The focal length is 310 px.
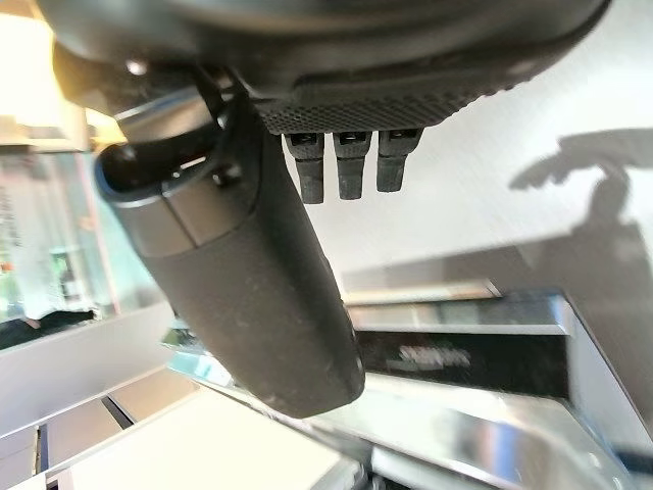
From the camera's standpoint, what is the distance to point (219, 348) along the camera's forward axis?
2.76 inches

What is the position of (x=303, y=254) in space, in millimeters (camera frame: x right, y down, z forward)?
(-5, 0, 65)

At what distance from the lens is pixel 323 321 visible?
0.241 ft

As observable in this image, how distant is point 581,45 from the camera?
7.03 inches

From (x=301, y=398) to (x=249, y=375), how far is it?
0.058 ft

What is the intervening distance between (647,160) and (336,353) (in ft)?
0.735

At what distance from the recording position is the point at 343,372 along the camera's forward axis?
0.085m

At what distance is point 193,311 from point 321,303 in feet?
0.091

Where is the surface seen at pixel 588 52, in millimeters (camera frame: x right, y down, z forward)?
(153, -118, 178)

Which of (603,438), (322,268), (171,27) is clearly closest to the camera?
(171,27)

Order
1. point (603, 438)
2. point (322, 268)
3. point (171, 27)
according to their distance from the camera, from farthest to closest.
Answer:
point (603, 438)
point (322, 268)
point (171, 27)

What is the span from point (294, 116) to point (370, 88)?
2.3 centimetres

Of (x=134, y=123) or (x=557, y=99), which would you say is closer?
(x=134, y=123)

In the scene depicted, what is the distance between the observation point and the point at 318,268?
71 millimetres

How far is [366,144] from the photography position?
0.438 ft

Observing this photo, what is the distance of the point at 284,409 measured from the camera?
8.8 cm

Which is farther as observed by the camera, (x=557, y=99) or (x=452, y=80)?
(x=557, y=99)

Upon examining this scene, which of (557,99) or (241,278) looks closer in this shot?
(241,278)

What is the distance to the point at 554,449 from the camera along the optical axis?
0.432 ft

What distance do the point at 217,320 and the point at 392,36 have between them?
0.195 feet

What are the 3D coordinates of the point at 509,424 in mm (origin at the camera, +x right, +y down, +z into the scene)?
(77, 71, 128)

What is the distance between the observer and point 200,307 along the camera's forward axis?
2.48 inches
